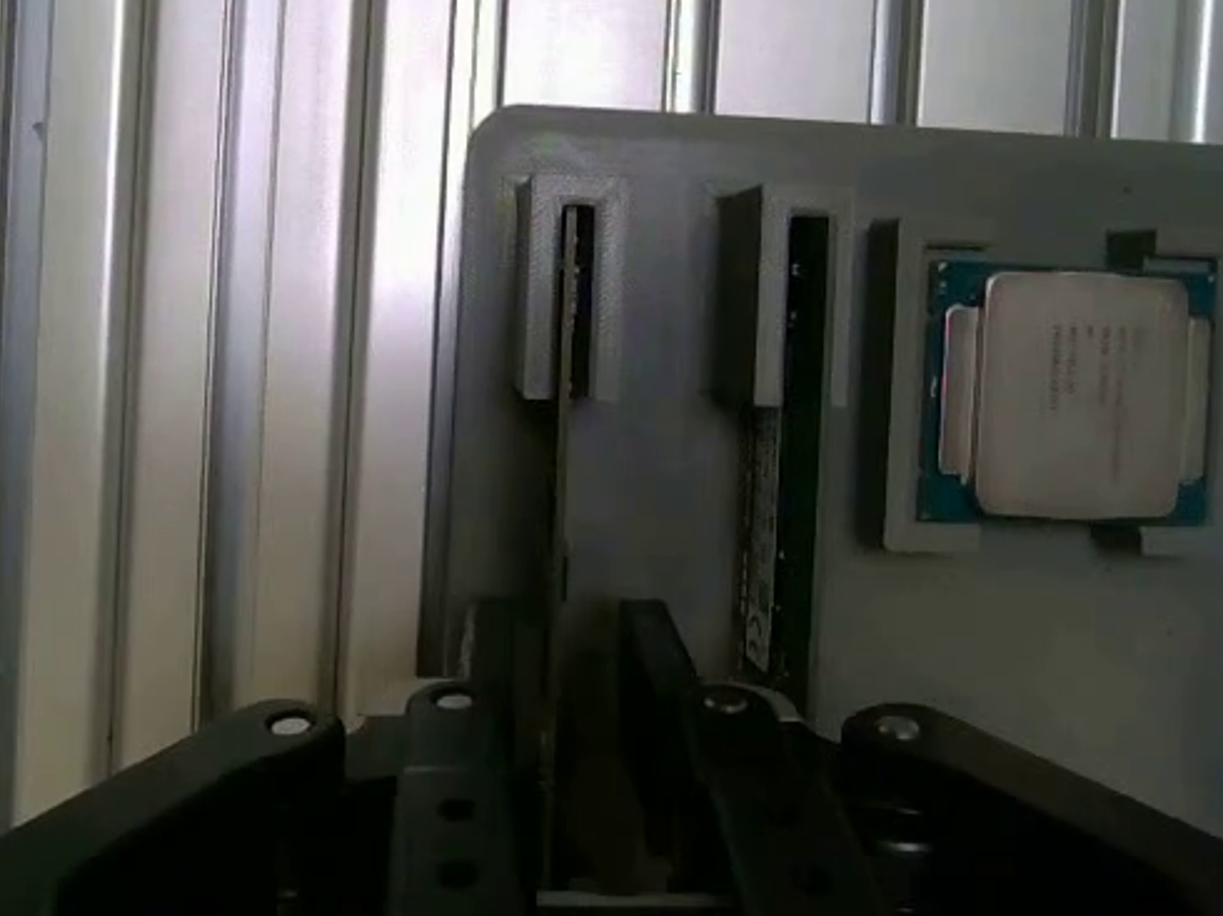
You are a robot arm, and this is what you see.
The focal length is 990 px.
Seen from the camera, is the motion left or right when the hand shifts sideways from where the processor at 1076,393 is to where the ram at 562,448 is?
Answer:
left
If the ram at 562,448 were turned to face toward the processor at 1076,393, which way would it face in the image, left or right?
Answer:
right
